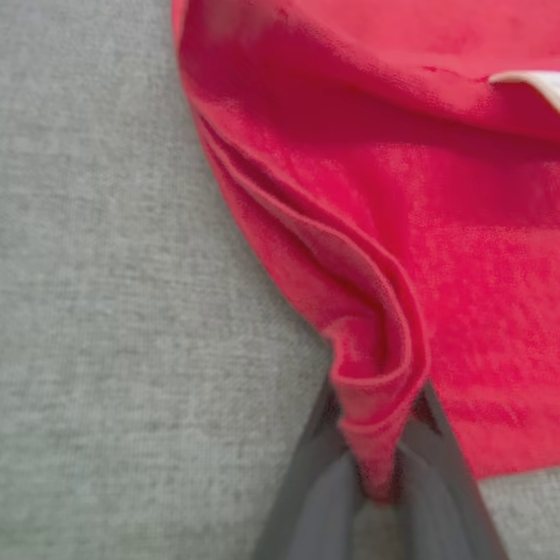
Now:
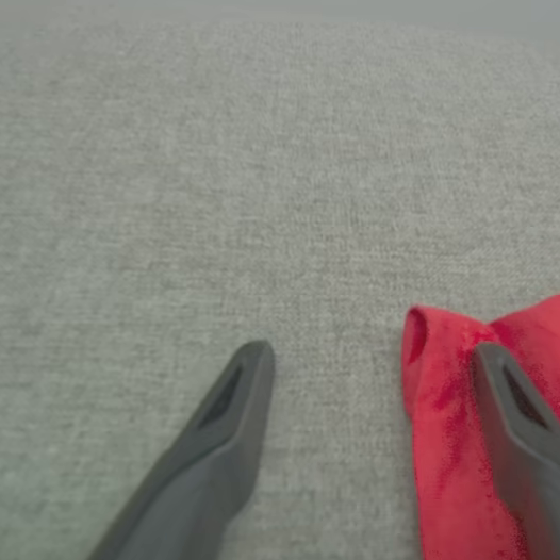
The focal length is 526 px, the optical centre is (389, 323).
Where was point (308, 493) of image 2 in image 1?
[66, 160]
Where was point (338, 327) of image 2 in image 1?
[121, 58]
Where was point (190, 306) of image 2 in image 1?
out of view
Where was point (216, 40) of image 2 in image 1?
out of view
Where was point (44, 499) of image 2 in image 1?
out of view
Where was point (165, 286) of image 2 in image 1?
out of view
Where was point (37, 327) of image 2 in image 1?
out of view
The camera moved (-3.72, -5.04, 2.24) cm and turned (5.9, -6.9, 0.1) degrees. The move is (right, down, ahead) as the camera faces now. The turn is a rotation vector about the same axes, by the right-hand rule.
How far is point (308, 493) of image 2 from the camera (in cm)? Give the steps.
Same point in image 1: (66, 160)
Lens distortion: small
With the camera's turn undone = (66, 160) rotated by (-5.9, 6.9, -0.1) degrees = (154, 226)
Parallax in y = 226 - 493 = -267 px
Pixels from centre = 226 - 323 = -97 px
Depth = (focal length * move down - pixels from centre * move ahead) / parallax = (526 * (-5.04) - (-97) * 2.24) / (-267) = (-2651.04 - (-217.28)) / (-267) = -2433.76 / (-267) = 9.1 cm
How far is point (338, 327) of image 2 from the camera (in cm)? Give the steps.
Same point in image 1: (121, 58)
Lens distortion: small
With the camera's turn undone = (121, 58) rotated by (-5.9, 6.9, -0.1) degrees = (206, 134)
Parallax in y = 134 - 327 = -193 px
Pixels from centre = 134 - 323 = -189 px
Depth = (focal length * move down - pixels from centre * move ahead) / parallax = (526 * (-5.04) - (-189) * 2.24) / (-193) = (-2651.04 - (-423.36)) / (-193) = -2227.68 / (-193) = 11.5 cm
